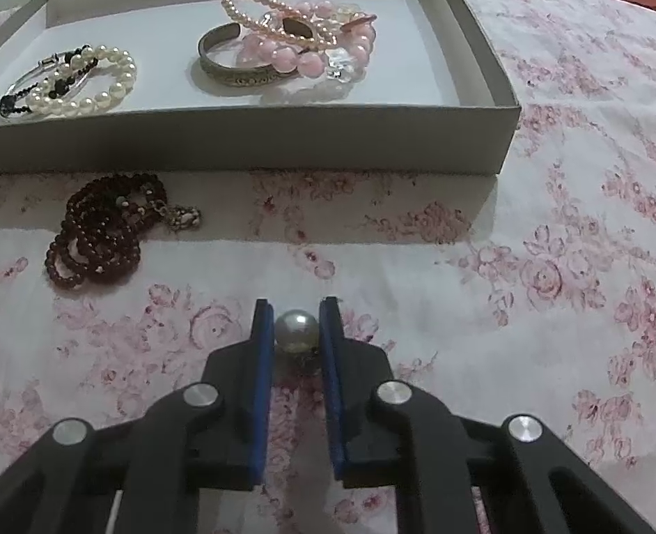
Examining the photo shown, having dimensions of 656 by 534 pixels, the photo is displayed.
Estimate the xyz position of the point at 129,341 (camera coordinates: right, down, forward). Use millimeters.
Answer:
(-65, 26, 130)

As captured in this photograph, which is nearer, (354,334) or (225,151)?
(354,334)

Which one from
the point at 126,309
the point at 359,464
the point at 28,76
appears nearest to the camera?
the point at 359,464

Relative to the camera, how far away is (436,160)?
15.8 centimetres

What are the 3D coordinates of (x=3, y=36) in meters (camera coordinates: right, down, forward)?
(-0.248, -0.168, 0.221)

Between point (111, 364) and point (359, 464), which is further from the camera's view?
point (111, 364)

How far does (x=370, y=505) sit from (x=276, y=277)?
0.08 meters

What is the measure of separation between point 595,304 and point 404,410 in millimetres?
100

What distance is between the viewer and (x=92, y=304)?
0.14 m

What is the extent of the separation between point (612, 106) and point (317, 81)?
172 millimetres

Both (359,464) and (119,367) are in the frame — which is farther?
(119,367)

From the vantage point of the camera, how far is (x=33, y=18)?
0.25 meters

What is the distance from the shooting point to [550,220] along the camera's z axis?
0.15 m

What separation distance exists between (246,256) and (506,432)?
10.5cm

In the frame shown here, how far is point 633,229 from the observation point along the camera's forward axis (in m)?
0.15

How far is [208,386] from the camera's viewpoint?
0.08 meters

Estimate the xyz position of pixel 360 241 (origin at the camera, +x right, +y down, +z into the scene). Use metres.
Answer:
(0.011, -0.009, 0.151)

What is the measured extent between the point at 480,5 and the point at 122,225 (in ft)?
0.93

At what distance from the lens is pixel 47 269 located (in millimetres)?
143

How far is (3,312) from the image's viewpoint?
133 mm

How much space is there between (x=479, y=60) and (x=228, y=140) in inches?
4.81

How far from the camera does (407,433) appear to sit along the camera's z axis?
74mm

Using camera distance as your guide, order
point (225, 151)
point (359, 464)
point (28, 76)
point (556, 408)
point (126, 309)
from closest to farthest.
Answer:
1. point (359, 464)
2. point (556, 408)
3. point (126, 309)
4. point (225, 151)
5. point (28, 76)
